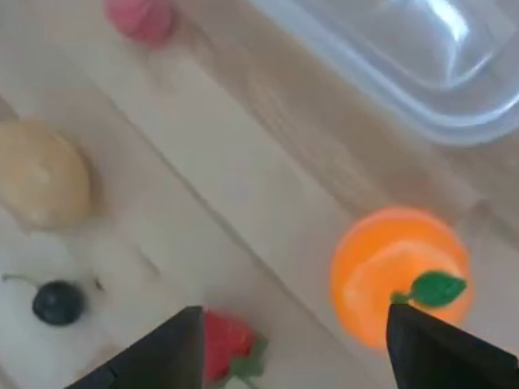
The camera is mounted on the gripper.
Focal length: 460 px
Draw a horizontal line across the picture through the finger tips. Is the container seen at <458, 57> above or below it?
In the picture, the container seen at <458, 57> is above the finger tips.
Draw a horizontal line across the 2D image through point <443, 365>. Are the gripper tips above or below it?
The gripper tips appear above point <443, 365> in the 2D image.
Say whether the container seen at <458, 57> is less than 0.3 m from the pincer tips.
Yes.
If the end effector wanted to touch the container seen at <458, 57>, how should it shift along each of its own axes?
The gripper should go 2.7 in right, 2.5 in up and 3.8 in forward.
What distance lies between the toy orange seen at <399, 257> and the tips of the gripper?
2.4 in in a straight line.
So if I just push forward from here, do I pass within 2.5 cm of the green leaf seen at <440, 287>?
No.
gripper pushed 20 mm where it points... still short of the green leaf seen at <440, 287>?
Yes.
